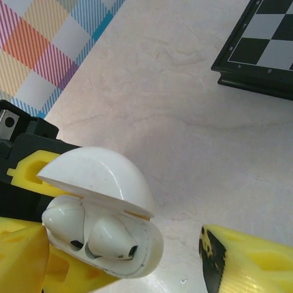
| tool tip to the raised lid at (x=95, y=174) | 0.03 m |
